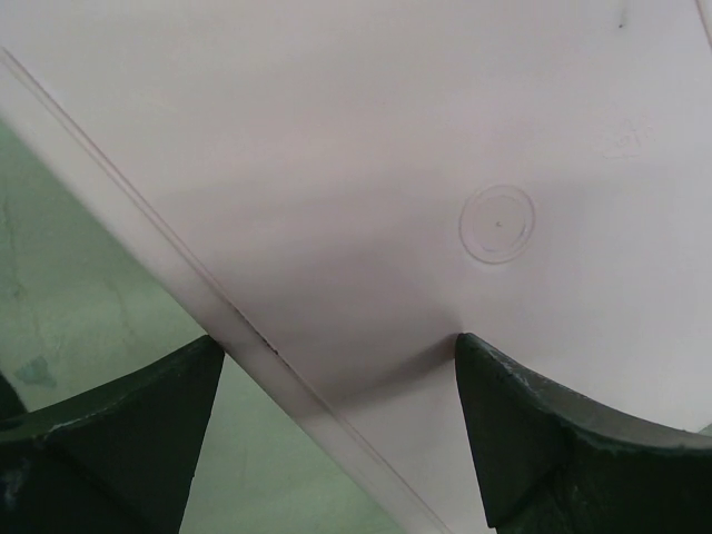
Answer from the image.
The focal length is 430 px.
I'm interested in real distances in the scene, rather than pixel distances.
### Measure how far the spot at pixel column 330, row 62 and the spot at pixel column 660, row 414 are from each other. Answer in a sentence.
The straight-line distance between the spot at pixel column 330, row 62 and the spot at pixel column 660, row 414 is 180 millimetres.

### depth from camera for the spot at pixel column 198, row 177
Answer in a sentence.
As far as I can tell, the spot at pixel column 198, row 177 is 113 millimetres from the camera.

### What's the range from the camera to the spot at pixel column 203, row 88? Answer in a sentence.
The distance between the lens and the spot at pixel column 203, row 88 is 108 millimetres.

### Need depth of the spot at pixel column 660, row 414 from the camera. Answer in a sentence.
The camera is separated from the spot at pixel column 660, row 414 by 172 millimetres.

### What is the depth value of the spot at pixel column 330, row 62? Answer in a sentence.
The spot at pixel column 330, row 62 lies at roughly 113 millimetres from the camera.

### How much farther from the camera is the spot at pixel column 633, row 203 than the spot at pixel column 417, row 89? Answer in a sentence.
The camera's distance to the spot at pixel column 633, row 203 is greater than its distance to the spot at pixel column 417, row 89 by 23 millimetres.

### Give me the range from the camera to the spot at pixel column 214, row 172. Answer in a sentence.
The distance between the lens and the spot at pixel column 214, row 172 is 114 millimetres.

